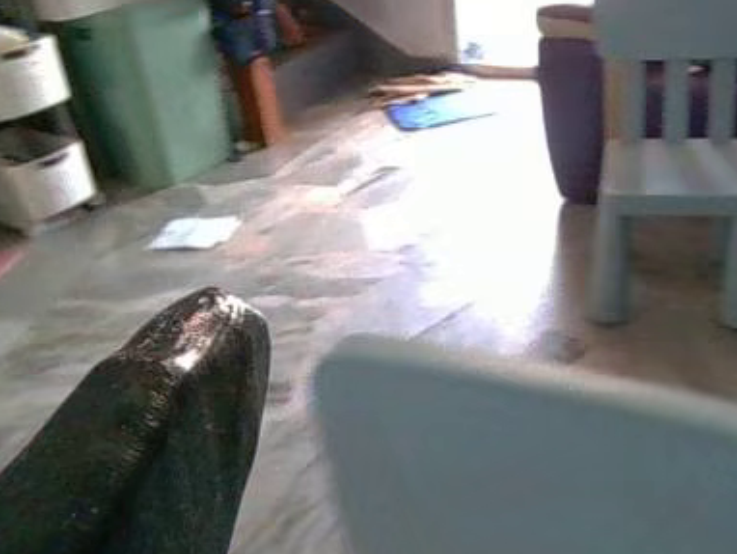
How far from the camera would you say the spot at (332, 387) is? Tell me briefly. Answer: The range from the camera to the spot at (332, 387) is 0.467 metres.
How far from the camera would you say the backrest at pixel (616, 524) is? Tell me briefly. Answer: The range from the camera to the backrest at pixel (616, 524) is 0.397 metres.
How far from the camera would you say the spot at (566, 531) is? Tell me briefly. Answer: The range from the camera to the spot at (566, 531) is 0.416 metres.
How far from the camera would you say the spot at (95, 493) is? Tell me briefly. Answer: The range from the camera to the spot at (95, 493) is 0.065 metres.
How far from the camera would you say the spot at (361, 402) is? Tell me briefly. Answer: The range from the camera to the spot at (361, 402) is 0.459 metres.
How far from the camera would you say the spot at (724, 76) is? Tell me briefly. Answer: The range from the camera to the spot at (724, 76) is 1.408 metres.
